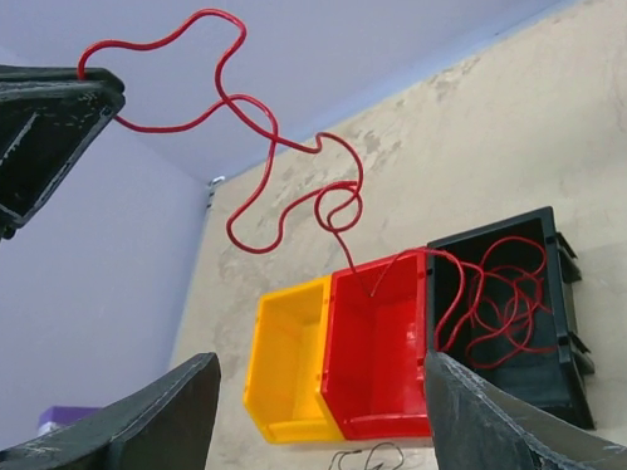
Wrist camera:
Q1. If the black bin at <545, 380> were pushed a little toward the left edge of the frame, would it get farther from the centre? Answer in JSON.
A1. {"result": "no"}

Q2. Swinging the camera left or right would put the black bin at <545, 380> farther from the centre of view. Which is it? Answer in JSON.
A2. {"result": "left"}

